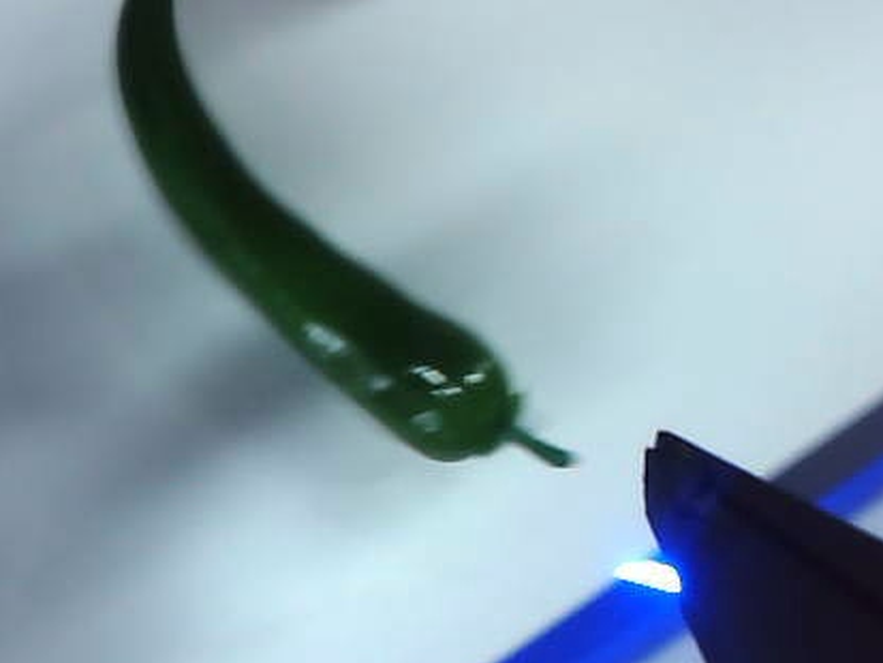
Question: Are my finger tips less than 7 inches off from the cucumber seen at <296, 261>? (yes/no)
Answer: yes

